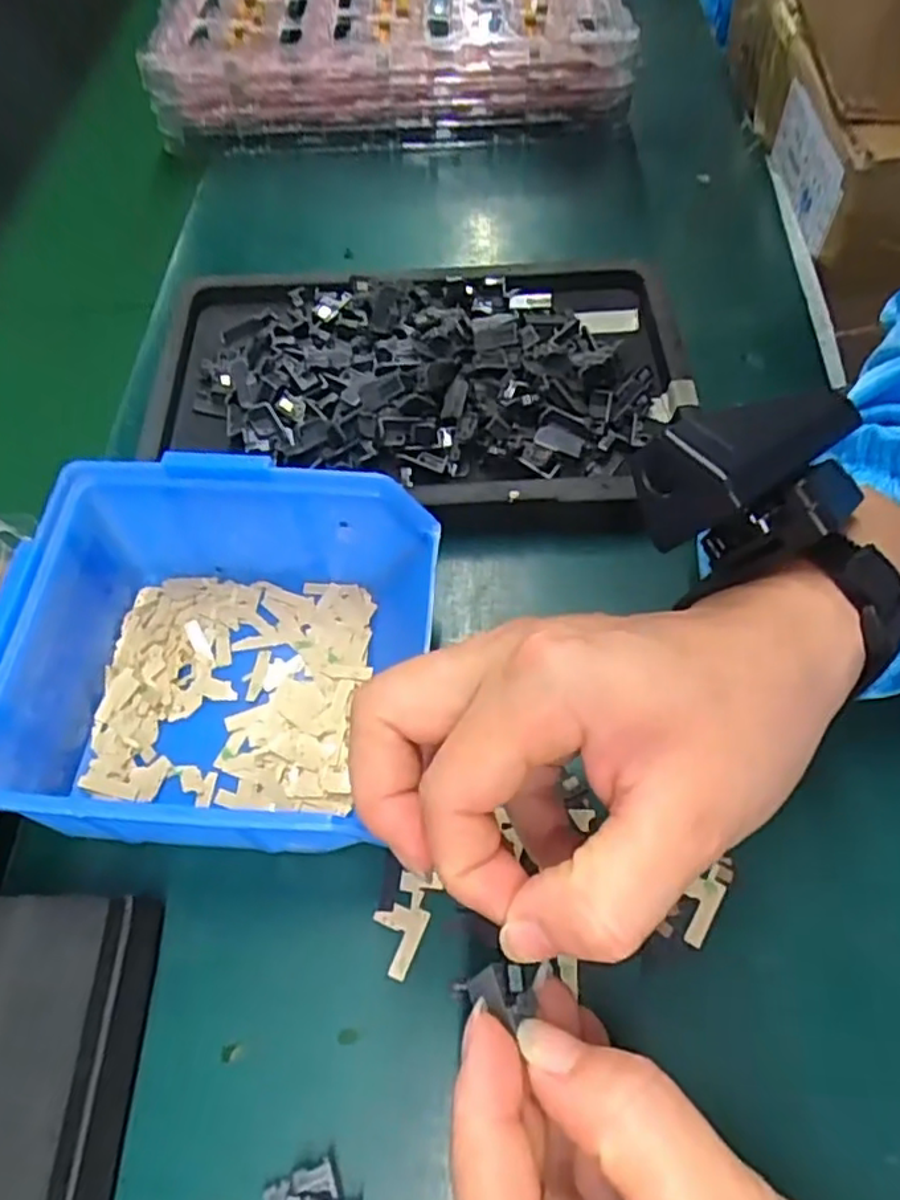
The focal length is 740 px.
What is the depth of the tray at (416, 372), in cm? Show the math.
Edges: (145, 410), (697, 389)
Real span: about 25.8 cm
Span in pixels = sqrt((697 - 145)^2 + (410 - 389)^2) = 552 px
Depth = focal length * real span / span in pixels = 740 * 25.8 / 552 = 34.6 cm
